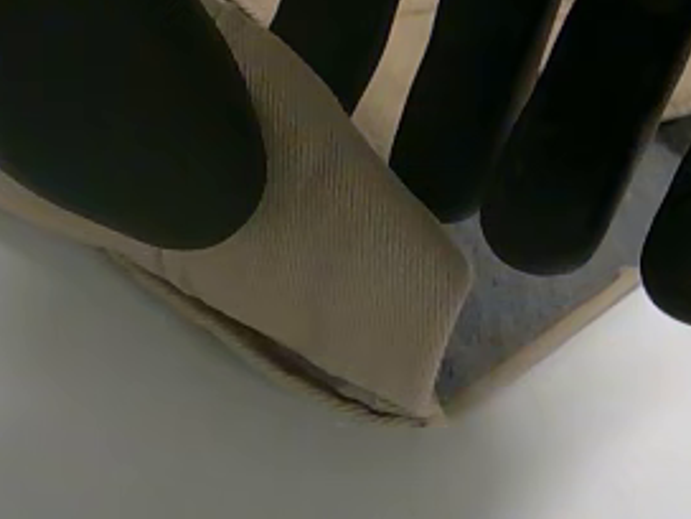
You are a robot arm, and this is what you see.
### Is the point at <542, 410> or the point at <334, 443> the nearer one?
point at <334, 443>

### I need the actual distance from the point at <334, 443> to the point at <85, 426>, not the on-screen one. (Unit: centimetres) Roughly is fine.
4

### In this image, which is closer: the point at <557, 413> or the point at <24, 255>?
point at <24, 255>

